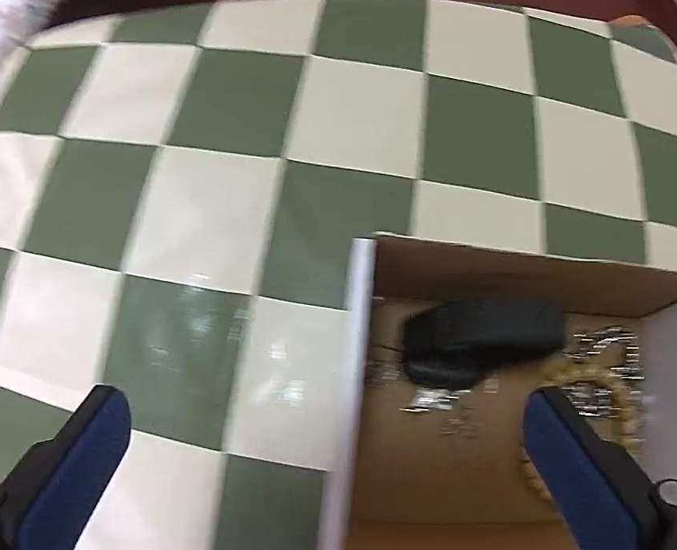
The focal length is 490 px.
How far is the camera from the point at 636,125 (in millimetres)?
278

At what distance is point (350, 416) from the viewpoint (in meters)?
0.16

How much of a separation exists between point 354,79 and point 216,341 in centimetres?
17.1

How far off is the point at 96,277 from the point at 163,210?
0.05 metres

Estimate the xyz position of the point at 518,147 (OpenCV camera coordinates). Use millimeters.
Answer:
(106, -74, 268)

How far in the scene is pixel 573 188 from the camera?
0.858 feet

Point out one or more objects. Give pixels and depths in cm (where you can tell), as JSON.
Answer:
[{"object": "open cardboard box", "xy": [349, 385], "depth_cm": 15.9}, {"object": "black wristband", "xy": [480, 337], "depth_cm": 18.5}, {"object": "wooden bead bracelet", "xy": [600, 377]}]

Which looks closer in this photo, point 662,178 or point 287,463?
point 287,463

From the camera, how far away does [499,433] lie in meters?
0.22

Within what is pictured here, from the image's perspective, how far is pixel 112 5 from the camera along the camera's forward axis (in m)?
0.84

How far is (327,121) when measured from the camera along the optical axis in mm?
268

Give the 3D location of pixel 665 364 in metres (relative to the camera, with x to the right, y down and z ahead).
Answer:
(0.171, 0.049, 0.211)

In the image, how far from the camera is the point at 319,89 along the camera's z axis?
274mm

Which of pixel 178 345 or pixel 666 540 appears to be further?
pixel 178 345

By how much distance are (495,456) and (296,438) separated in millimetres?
96

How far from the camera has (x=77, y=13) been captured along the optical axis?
0.84 metres

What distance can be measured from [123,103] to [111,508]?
23.2 cm

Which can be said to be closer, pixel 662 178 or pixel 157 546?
pixel 157 546
